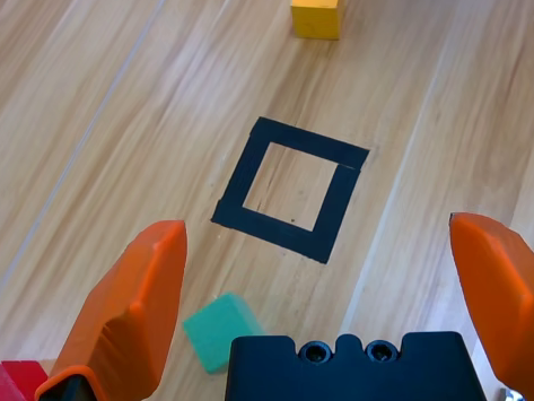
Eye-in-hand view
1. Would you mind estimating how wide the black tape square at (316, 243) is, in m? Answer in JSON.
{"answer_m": 0.101}
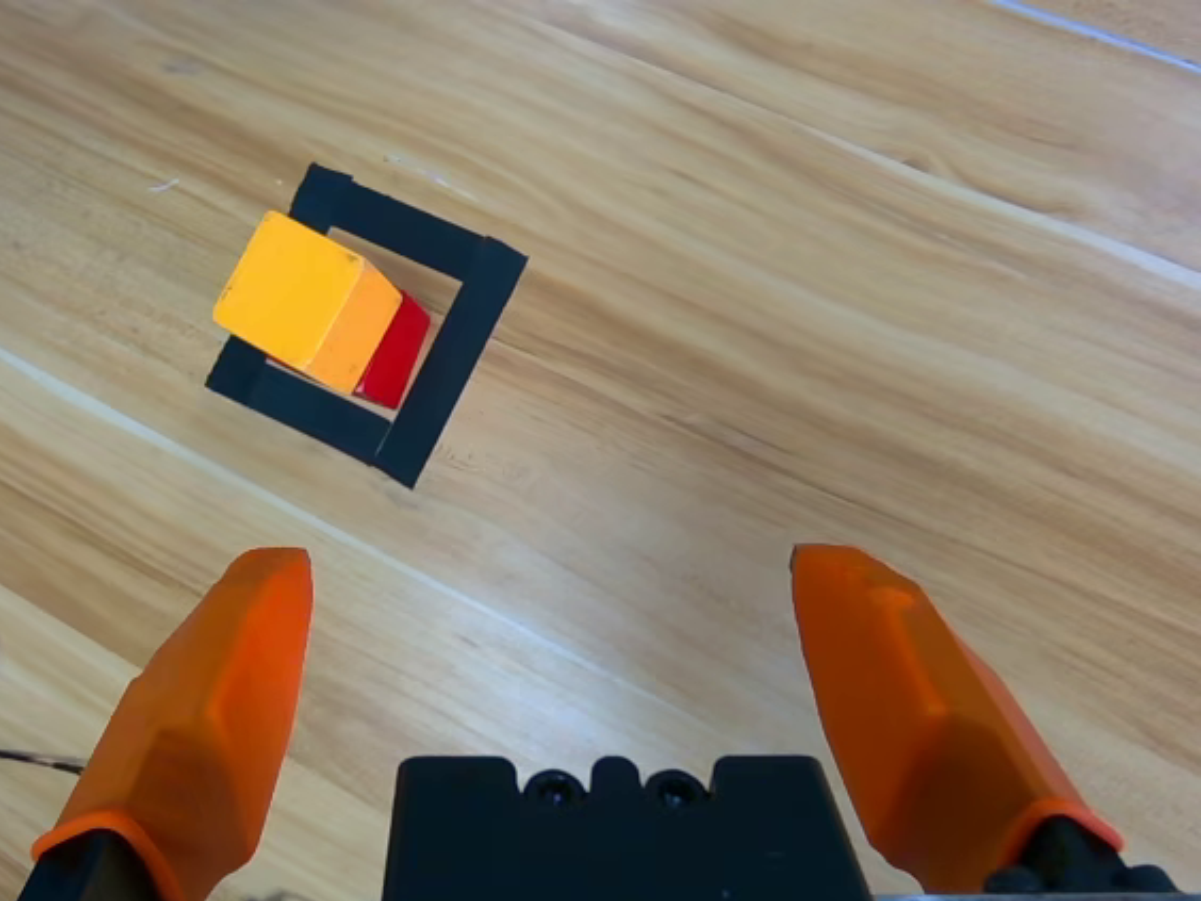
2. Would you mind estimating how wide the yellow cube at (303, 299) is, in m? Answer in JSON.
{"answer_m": 0.049}
